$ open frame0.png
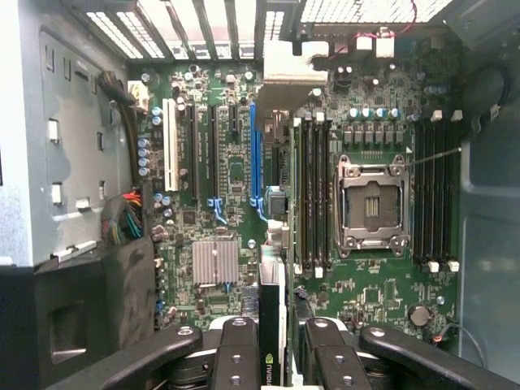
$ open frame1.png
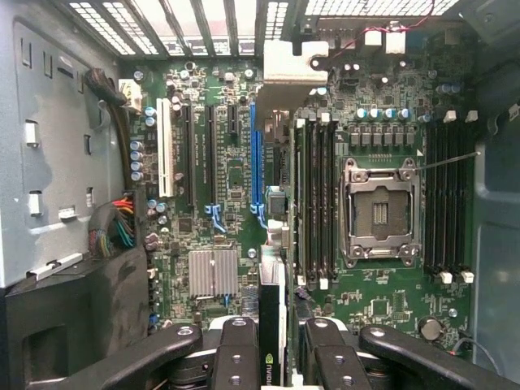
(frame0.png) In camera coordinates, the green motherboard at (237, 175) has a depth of 316 millimeters.
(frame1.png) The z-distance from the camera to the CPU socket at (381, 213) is 299 millimeters.
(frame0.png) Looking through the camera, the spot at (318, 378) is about 81 millimeters away.
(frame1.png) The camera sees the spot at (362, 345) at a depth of 97 millimeters.
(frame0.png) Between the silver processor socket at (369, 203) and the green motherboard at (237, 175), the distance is 135 millimeters.
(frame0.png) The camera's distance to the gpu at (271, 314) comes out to 122 millimeters.
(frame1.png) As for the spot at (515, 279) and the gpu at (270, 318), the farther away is the spot at (515, 279).
